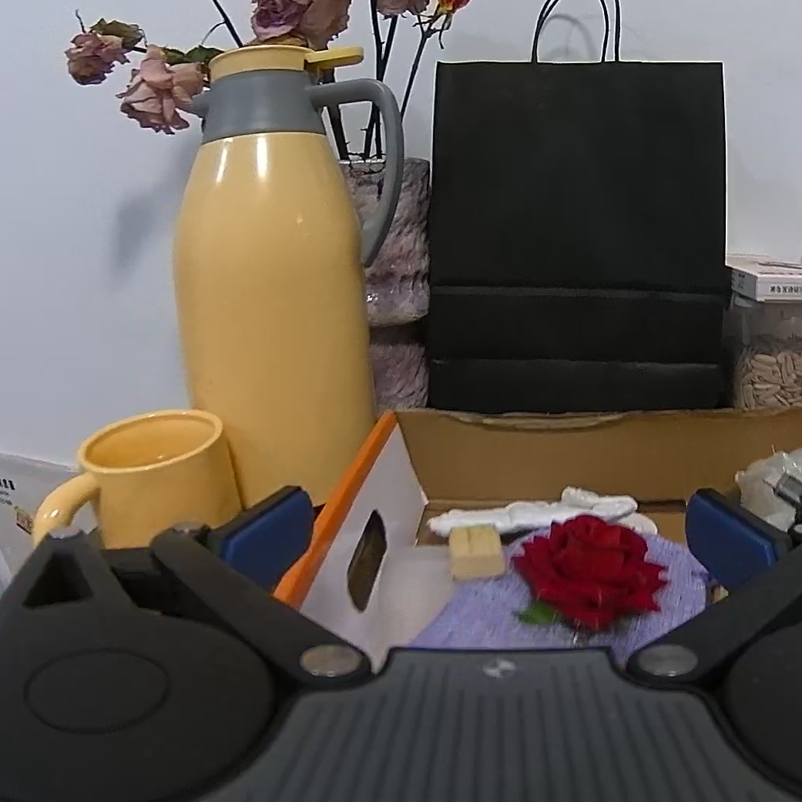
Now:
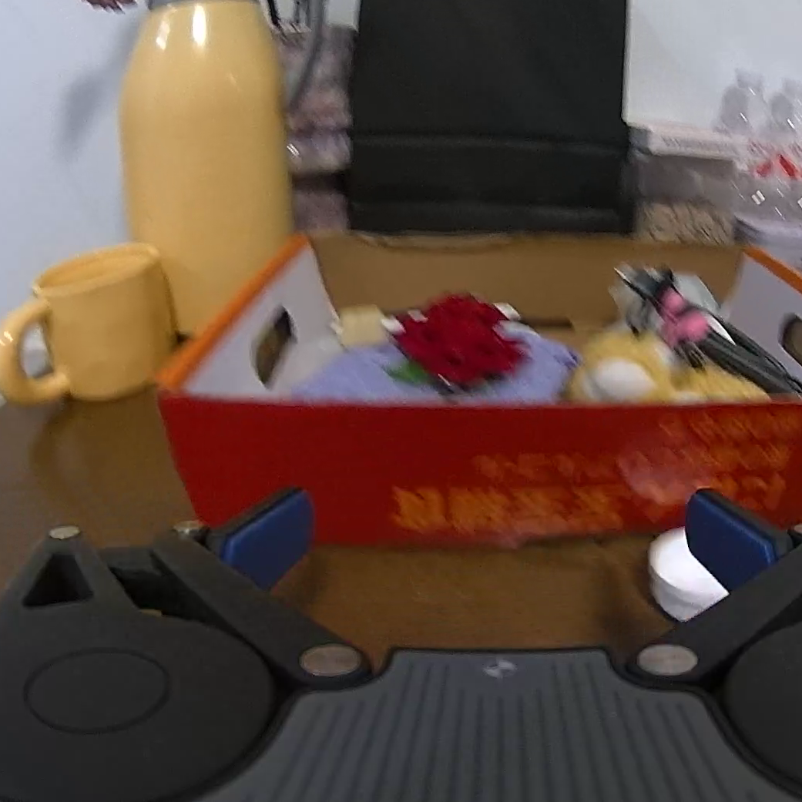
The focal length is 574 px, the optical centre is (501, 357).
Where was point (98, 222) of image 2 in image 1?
[154, 351]
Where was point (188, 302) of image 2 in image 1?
[257, 481]
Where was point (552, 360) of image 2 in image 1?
[690, 579]
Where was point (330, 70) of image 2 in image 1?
[405, 209]
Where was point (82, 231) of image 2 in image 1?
[137, 359]
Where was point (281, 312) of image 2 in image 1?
[374, 516]
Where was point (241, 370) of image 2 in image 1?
[335, 604]
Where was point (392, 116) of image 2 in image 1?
[475, 263]
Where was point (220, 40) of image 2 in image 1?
[285, 178]
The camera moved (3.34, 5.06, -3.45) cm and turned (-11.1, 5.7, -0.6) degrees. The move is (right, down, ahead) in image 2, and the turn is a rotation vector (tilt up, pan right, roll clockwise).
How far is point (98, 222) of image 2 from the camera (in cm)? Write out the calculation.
In image 1: (154, 351)
Lens distortion: too large to triangulate
Depth by eye: about 62.5 cm
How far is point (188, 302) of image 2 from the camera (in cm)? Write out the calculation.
In image 1: (257, 481)
Lens distortion: too large to triangulate
Depth by eye: about 37.5 cm
